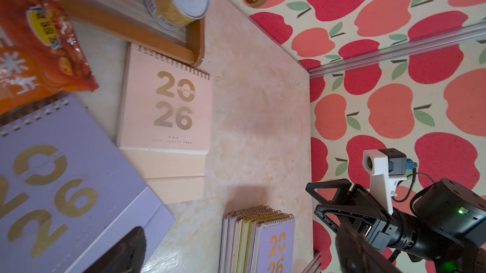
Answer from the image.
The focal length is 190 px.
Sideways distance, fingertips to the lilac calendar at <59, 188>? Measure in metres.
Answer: 0.19 m left
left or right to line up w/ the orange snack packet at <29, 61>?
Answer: left
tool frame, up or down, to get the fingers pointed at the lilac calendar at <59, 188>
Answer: down
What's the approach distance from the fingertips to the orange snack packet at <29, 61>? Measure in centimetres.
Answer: 11 cm
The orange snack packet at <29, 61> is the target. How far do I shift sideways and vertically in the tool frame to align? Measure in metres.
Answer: 0.19 m left; 0.06 m up
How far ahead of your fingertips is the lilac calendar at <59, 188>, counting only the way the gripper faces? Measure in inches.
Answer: 3 in
